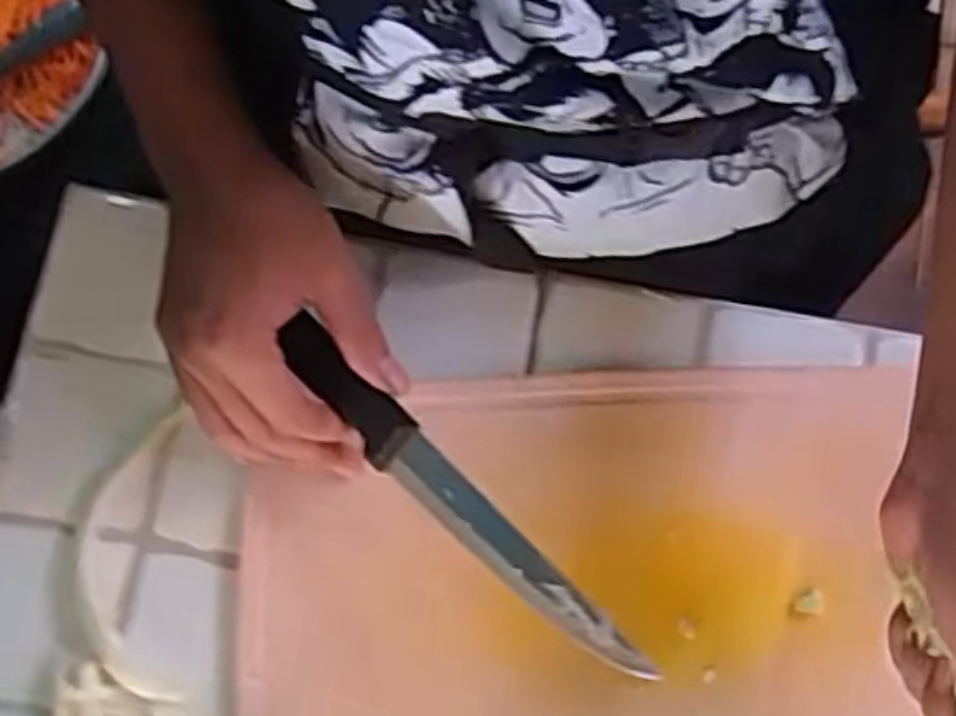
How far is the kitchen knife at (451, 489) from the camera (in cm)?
44.9
